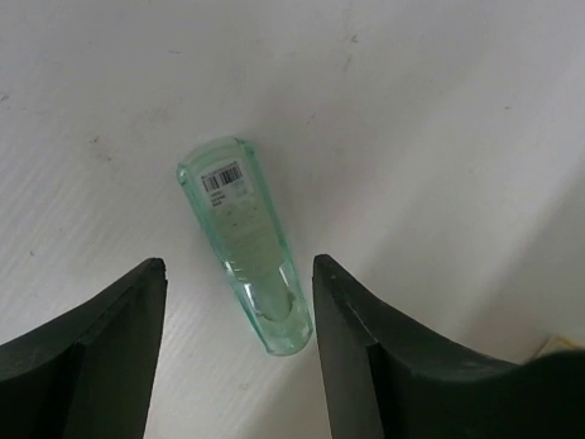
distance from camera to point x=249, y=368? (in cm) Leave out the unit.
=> 19.8
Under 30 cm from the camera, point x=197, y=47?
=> Yes.
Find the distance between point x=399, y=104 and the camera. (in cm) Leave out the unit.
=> 18.9
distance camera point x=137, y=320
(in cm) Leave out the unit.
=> 11.0
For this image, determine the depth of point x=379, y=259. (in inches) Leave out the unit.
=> 8.0
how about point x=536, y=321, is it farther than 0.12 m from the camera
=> Yes.
